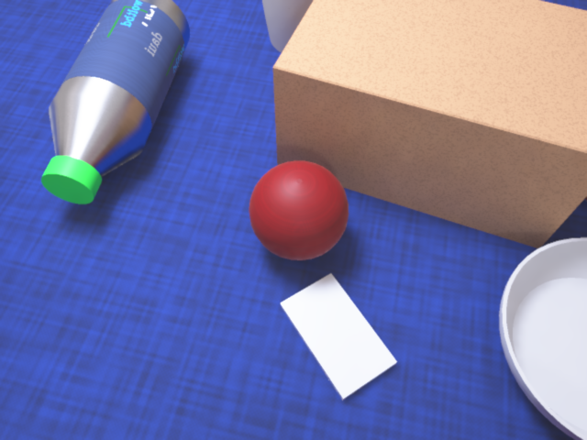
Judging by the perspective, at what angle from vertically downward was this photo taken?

32°

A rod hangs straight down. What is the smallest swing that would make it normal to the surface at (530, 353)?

0°

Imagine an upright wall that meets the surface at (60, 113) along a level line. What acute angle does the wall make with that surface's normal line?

41°

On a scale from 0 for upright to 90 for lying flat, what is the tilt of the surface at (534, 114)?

90°

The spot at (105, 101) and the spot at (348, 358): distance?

20 centimetres

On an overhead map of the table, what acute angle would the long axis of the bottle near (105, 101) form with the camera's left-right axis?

81°

